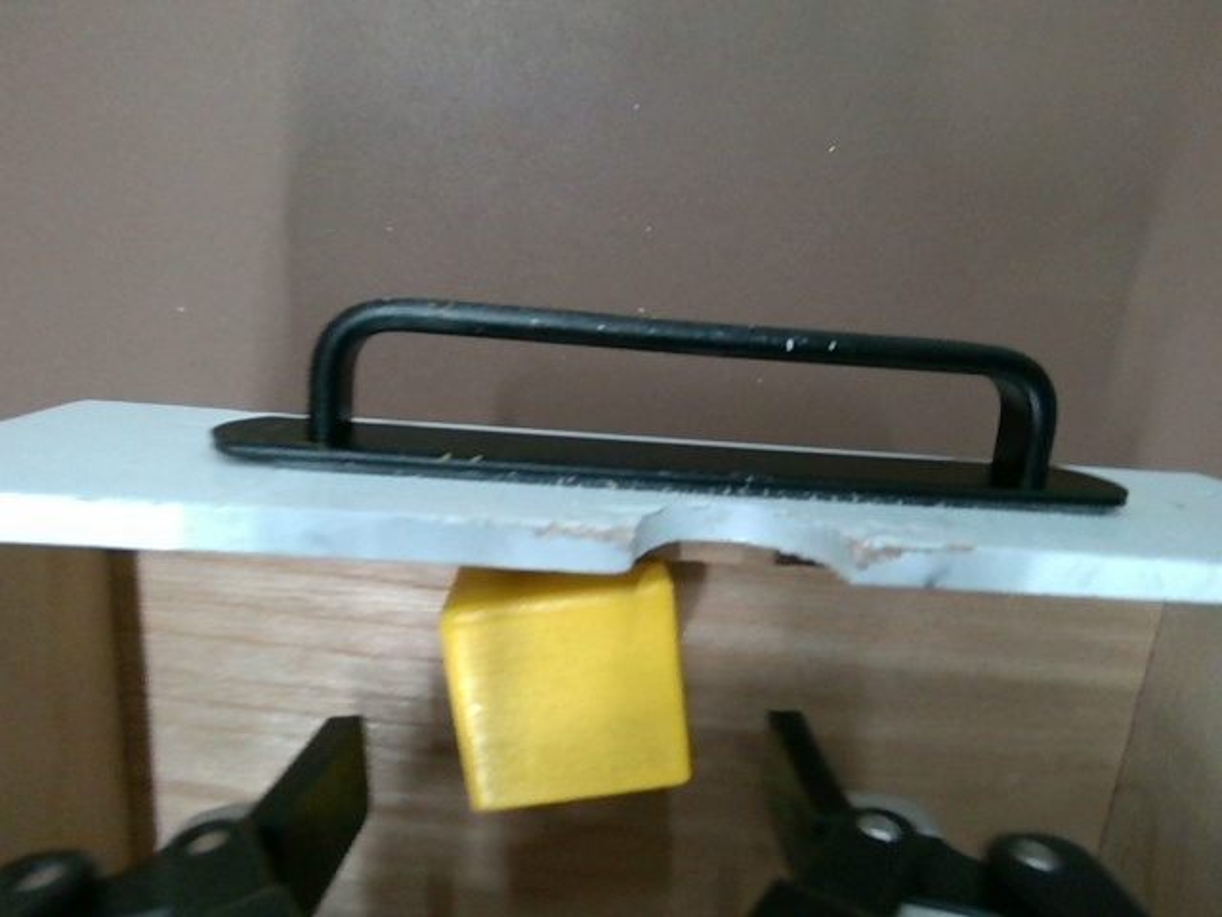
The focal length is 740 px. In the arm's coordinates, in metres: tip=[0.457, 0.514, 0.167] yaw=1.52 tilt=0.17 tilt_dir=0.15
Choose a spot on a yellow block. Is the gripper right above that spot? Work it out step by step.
Yellow block: pixel (566, 688)
Spot straight below the gripper: (567, 730)
Error right in the image ≈ 0.000 m
Error up in the image ≈ 0.017 m
Image right, in the arm's axes = (cos(yaw), sin(yaw)) = (cos(1.52), sin(1.52)) = (0.051, 0.999)
Image up, in the arm's axes = (-sin(yaw), cos(yaw)) = (-0.999, 0.051)
Move = error right × image right + error up × image up = 0.000 × (0.051, 0.999) + 0.017 × (-0.999, 0.051) = (-0.017, 0.001) m
Goal = tip + move = (0.457, 0.514) + (-0.017, 0.001) = (0.440, 0.515) m
Distance to move = √((-0.017)² + 0.001²) = 0.017 m
Lined up (within 0.02 m)? 0.017 < 0.02, so yes
